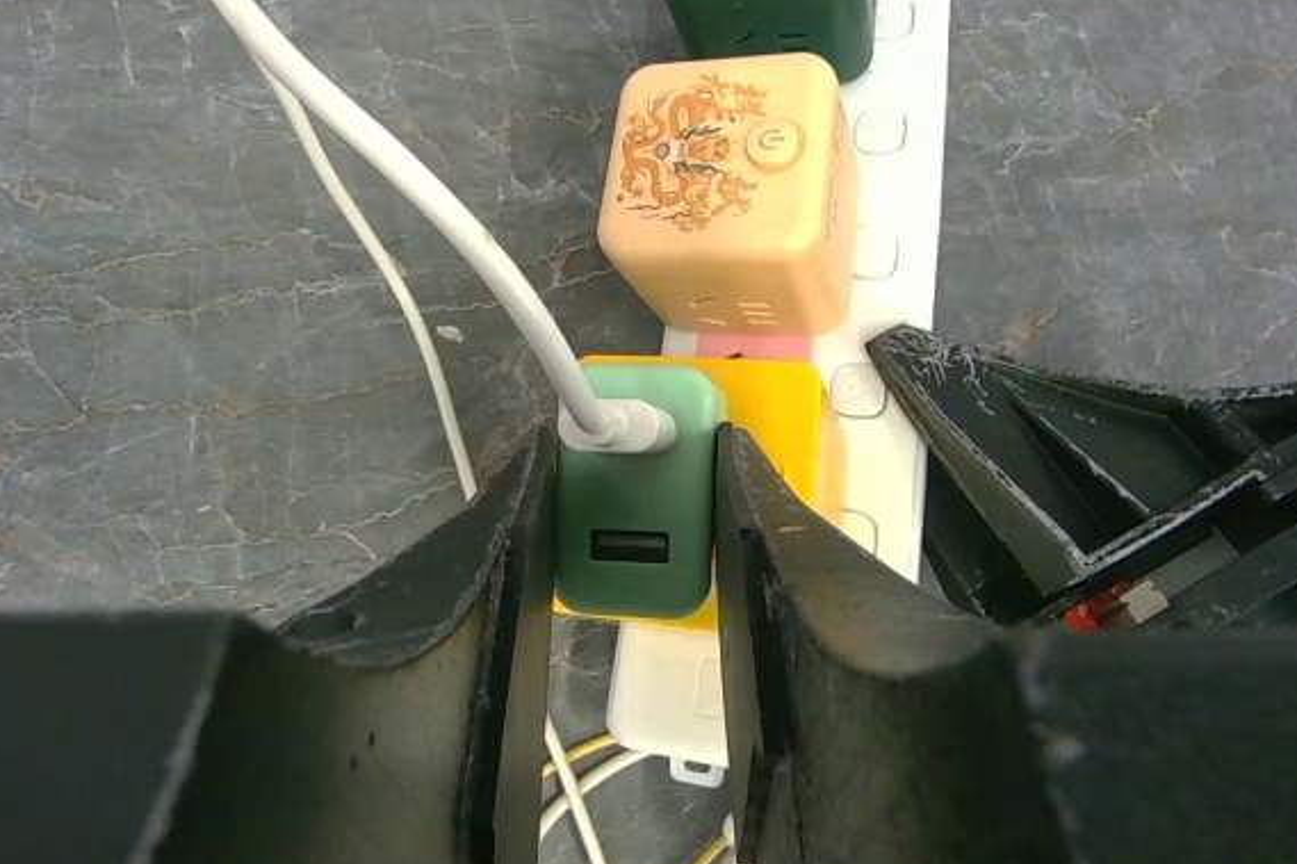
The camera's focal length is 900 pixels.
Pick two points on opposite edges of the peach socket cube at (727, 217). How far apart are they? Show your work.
True size ≈ 7.5 cm
Edge pixels: (718, 334), (740, 57)
Size in the image = √((740 − 718)² + (334 − 57)²) = 278 px
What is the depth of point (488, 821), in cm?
7.7
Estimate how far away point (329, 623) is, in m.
0.075
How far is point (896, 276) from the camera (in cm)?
25.7
